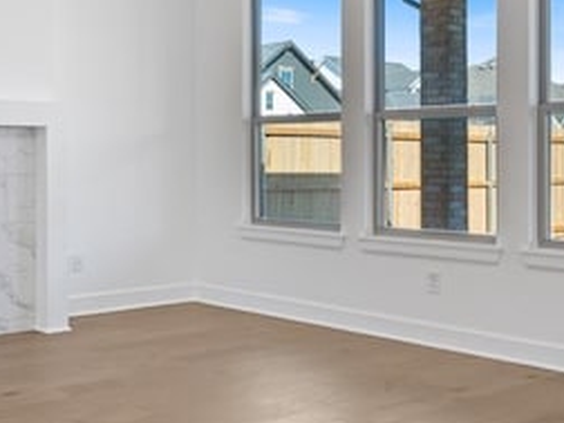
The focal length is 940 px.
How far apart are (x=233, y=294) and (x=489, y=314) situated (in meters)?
1.95

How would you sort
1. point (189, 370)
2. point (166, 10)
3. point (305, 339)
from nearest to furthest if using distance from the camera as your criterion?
1. point (189, 370)
2. point (305, 339)
3. point (166, 10)

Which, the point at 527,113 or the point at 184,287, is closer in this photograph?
the point at 527,113

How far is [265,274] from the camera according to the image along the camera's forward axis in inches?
254

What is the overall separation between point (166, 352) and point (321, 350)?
2.77 feet

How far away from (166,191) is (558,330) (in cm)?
282

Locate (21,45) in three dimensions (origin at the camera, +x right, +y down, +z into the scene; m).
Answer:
(-1.57, -1.00, 5.47)

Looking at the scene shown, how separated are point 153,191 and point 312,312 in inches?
55.7

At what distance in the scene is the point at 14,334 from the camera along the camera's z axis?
18.0 feet

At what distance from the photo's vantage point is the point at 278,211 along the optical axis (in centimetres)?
653

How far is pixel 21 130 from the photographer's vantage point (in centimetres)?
558

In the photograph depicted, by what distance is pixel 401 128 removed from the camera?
5813 mm

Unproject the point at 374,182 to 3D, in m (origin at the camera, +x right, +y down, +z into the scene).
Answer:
(0.55, -0.18, 5.90)

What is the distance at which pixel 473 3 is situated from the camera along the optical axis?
17.8 feet

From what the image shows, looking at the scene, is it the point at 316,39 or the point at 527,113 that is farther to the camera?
the point at 316,39

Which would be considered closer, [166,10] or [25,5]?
[25,5]

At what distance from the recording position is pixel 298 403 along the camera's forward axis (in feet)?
13.8

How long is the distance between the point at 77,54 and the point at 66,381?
256cm

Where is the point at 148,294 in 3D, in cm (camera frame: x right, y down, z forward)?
(-94, 58, 658)

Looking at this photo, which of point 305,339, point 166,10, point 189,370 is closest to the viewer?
point 189,370

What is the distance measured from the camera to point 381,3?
588cm

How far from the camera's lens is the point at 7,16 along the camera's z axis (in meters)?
5.39

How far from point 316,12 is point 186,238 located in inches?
73.3
